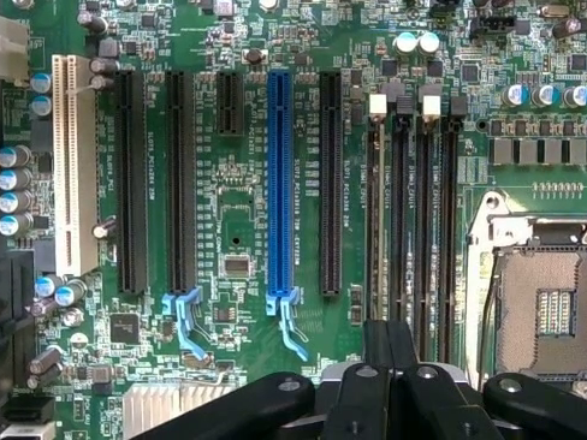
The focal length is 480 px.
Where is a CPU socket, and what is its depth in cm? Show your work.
Position in the image: (557, 302)
Endpoints: (552, 377), (556, 247)
Span in the image = sqrt((556 - 552)**2 + (377 - 247)**2) = 130 px
Physical span ~ 5.7 cm
Depth = focal length * physical span / span in the image = 480 * 5.7 / 130 = 21.0 cm
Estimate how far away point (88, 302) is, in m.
0.200
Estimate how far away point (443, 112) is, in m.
0.197
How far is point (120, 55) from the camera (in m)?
0.196
